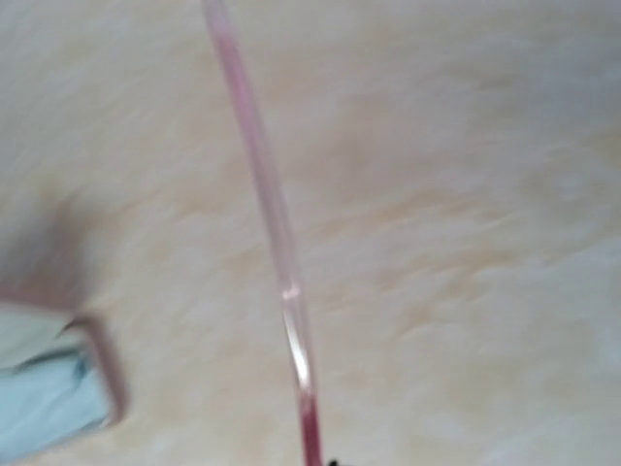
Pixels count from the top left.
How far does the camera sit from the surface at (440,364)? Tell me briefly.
Roughly 0.238 meters from the viewpoint.

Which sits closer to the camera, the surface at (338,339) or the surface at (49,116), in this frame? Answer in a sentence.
Pretty sure it's the surface at (338,339).

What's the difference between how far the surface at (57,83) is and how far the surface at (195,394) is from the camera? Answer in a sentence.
Depth difference is 0.069 meters.

